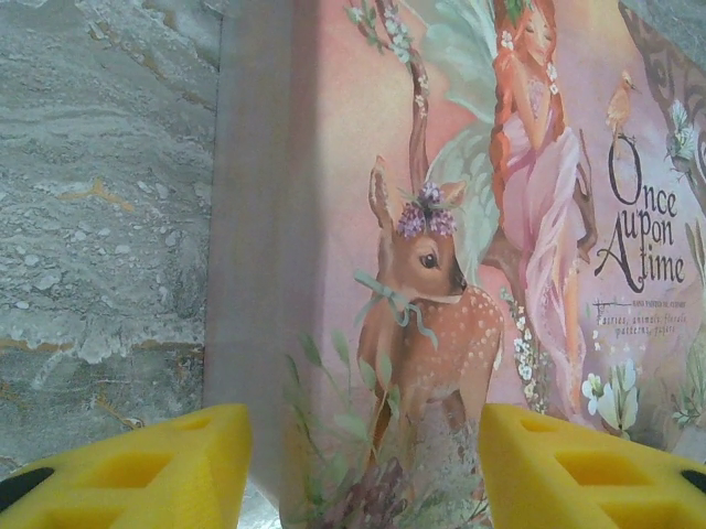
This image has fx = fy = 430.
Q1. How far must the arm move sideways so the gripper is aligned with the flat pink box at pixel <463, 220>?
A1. For the fingers to line up with the flat pink box at pixel <463, 220>, the hand should shift 0.025 meters to the right.

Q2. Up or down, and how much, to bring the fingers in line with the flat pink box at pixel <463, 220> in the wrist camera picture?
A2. The up/down offset of the flat pink box at pixel <463, 220> from the tool axis, in the gripper's own frame, is 0.035 meters up.

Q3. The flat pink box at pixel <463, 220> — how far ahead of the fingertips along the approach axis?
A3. Measured along the approach axis, the fingertips are short of the flat pink box at pixel <463, 220> by 0.034 meters.

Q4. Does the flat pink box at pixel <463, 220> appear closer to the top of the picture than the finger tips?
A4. Yes.

